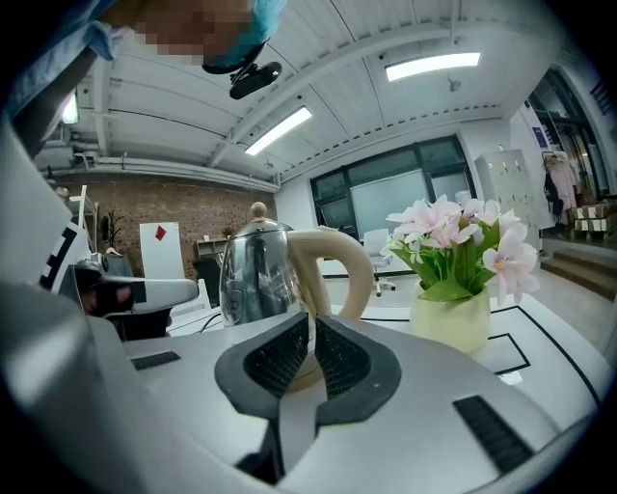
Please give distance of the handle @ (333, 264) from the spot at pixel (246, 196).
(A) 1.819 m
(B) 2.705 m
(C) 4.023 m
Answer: B
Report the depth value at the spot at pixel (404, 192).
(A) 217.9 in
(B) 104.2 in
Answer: B
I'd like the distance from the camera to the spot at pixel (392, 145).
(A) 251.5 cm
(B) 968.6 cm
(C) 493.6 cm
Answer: A
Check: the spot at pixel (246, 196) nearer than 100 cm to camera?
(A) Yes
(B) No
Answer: B
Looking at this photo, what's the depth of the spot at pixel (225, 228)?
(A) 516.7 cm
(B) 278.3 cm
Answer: B
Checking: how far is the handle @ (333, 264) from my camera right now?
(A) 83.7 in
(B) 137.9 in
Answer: B
